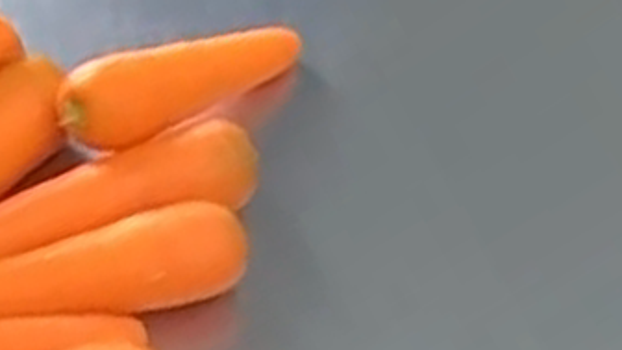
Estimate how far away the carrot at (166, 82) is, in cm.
68.4
